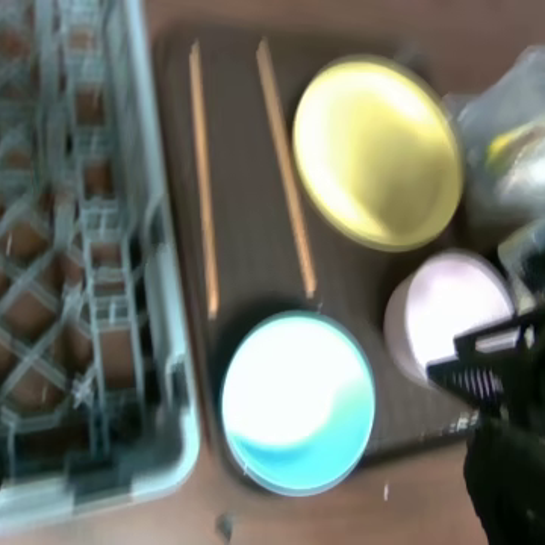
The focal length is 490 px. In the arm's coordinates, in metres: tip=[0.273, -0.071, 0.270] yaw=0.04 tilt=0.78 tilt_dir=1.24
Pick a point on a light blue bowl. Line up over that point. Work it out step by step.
Light blue bowl: at (300, 391)
Spot straight below the gripper: (94, 414)
Offset right in the image ≈ 0.159 m
Offset up in the image ≈ 0.019 m
Image right, in the arm's axes = (cos(yaw), sin(yaw)) = (cos(0.04), sin(0.04)) = (0.999, 0.040)
Image up, in the arm's axes = (-sin(yaw), cos(yaw)) = (-0.040, 0.999)
Move = offset right · image right + offset up · image up = 0.159 · (0.999, 0.040) + 0.019 · (-0.040, 0.999) = (0.158, 0.025) m
Target = tip + move = (0.273, -0.071) + (0.158, 0.025) = (0.431, -0.046) m
Distance to move = √(0.158² + 0.025²) = 0.160 m
Lined up before the move (within 0.02 m)? 0.160 ≥ 0.02, so no
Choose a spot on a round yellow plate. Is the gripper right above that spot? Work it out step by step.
Round yellow plate: at (377, 150)
Spot straight below the gripper: (94, 414)
Offset right in the image ≈ 0.251 m
Offset up in the image ≈ 0.250 m
Image right, in the arm's axes = (cos(yaw), sin(yaw)) = (cos(0.04), sin(0.04)) = (0.999, 0.040)
Image up, in the arm's axes = (-sin(yaw), cos(yaw)) = (-0.040, 0.999)
Move = offset right · image right + offset up · image up = 0.251 · (0.999, 0.040) + 0.250 · (-0.040, 0.999) = (0.241, 0.260) m
Target = tip + move = (0.273, -0.071) + (0.241, 0.260) = (0.514, 0.189) m
Distance to move = √(0.241² + 0.260²) = 0.355 m
Lined up (within 0.02 m)? 0.355 ≥ 0.02, so no
